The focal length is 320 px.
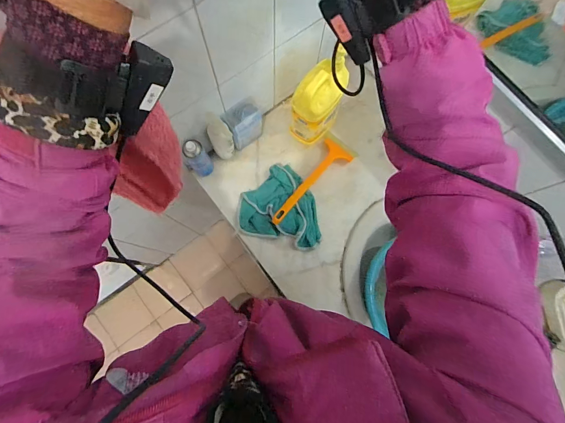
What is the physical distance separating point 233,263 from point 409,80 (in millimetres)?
1291

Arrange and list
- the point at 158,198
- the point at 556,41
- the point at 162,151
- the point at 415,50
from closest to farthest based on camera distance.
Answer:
the point at 415,50
the point at 162,151
the point at 158,198
the point at 556,41

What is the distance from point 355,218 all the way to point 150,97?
65.5cm

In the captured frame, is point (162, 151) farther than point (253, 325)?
Yes

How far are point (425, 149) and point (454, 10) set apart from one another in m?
0.770

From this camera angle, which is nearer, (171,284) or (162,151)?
(162,151)

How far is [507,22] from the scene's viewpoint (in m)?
0.932

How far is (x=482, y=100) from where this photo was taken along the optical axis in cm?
26.9

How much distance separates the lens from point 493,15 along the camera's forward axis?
932 mm

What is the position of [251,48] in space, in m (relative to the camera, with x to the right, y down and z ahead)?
(-0.063, -0.331, 0.638)

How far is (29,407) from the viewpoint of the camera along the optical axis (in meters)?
0.187

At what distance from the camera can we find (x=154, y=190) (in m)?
0.519

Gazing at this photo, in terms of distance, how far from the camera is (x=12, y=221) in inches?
8.62

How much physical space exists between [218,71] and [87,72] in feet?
1.523

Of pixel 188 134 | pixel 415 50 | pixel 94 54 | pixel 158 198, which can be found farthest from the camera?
pixel 188 134

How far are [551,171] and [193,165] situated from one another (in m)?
0.803

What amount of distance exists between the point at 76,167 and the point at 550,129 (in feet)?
2.497

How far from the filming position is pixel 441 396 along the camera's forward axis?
18.1cm

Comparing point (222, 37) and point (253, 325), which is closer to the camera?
point (253, 325)

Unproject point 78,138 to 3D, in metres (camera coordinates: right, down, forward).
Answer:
(-0.142, -0.051, 0.219)

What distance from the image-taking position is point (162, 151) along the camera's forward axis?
422 millimetres

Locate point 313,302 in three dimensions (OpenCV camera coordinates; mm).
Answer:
(80, 232, 800)

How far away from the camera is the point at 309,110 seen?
68.5cm
